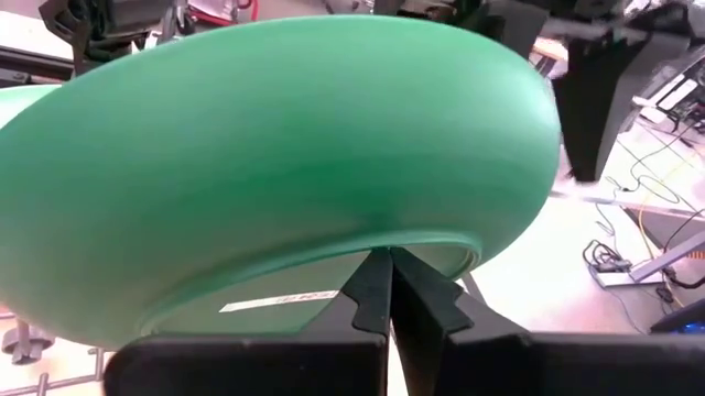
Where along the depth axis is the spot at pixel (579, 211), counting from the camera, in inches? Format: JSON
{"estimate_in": 101.2}
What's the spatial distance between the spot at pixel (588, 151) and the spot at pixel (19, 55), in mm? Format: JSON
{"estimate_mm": 569}
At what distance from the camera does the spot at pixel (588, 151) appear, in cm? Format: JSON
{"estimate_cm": 19.7}
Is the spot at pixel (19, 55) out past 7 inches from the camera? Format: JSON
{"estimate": true}
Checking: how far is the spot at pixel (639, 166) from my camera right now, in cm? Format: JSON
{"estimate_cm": 345.7}
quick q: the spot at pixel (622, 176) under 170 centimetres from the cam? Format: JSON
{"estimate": false}
